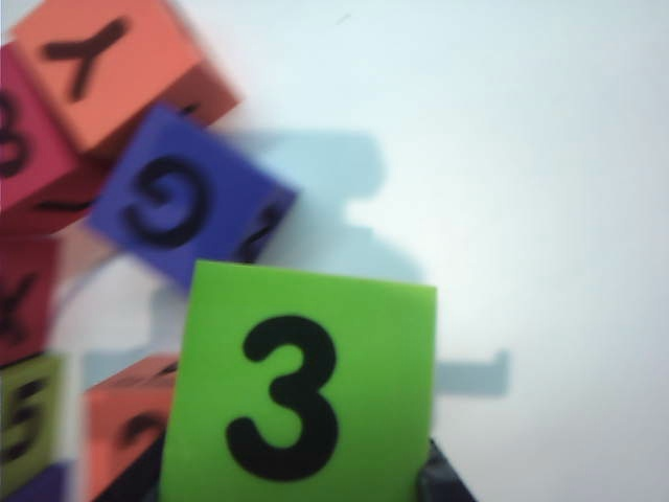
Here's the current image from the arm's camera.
- If I'm looking through this camera, how far away is the spot at pixel (388, 54)? Roughly is fine. Don't use digits.
- Two hundred three millimetres
- How far does the camera sit from the spot at pixel (35, 185)? Roughly is fine. Don't use digits.
- One hundred sixty-six millimetres
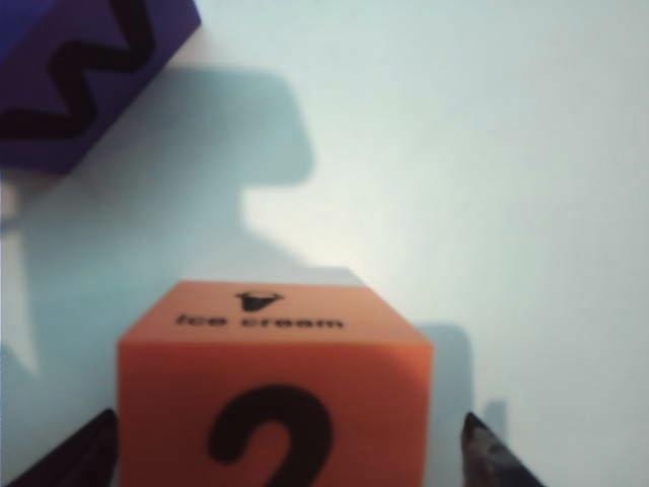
- If I'm looking through this camera, how far away is the spot at pixel (418, 257)? Roughly is fine. Don't use digits.
- One hundred twenty-six millimetres
- How far does the camera sit from the spot at pixel (121, 54)? Roughly is fine. Don't use digits.
- Ninety millimetres
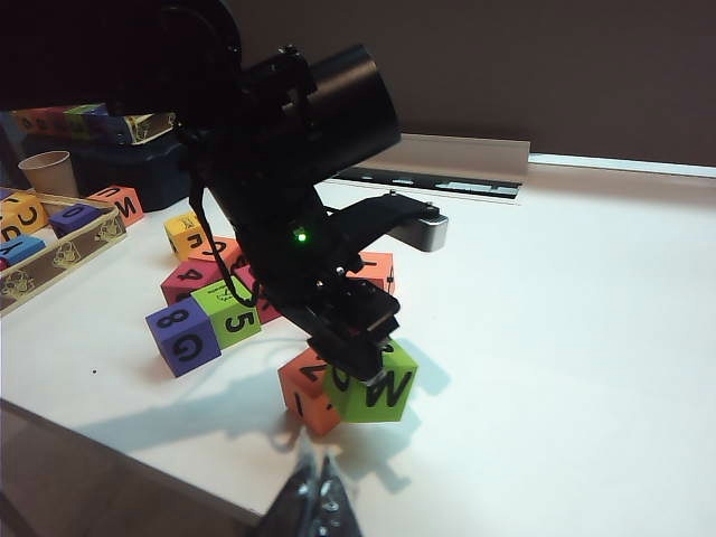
- If I'm looking through this camera, how far away is the spot at pixel (185, 461)? Roughly is fine. Don't use digits.
- Four hundred thirty-two millimetres
- How far does the camera sit from the spot at pixel (489, 474)? Roughly is fine. Don't use digits.
- Three hundred ninety-six millimetres
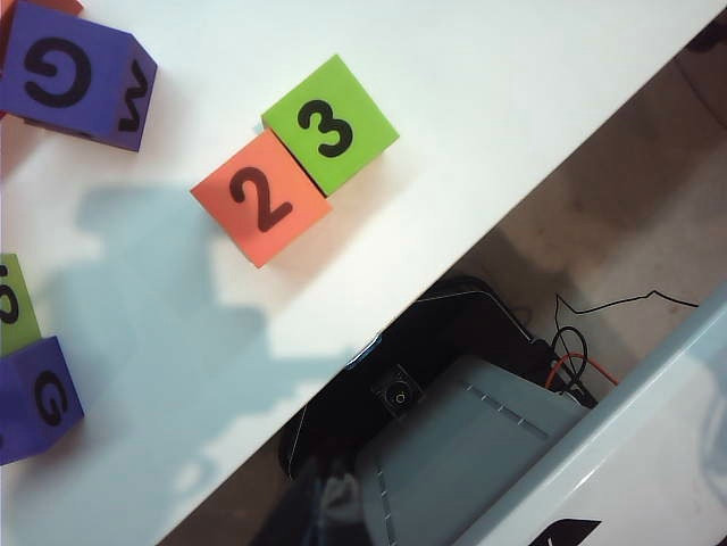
- If I'm looking through this camera, how far away is the spot at pixel (616, 138)? Roughly is fine. Don't use digits.
- One thousand seventy-one millimetres
- How far does the camera sit from the spot at pixel (245, 221)? Roughly is fine. Don't use digits.
- Two hundred fifty-seven millimetres
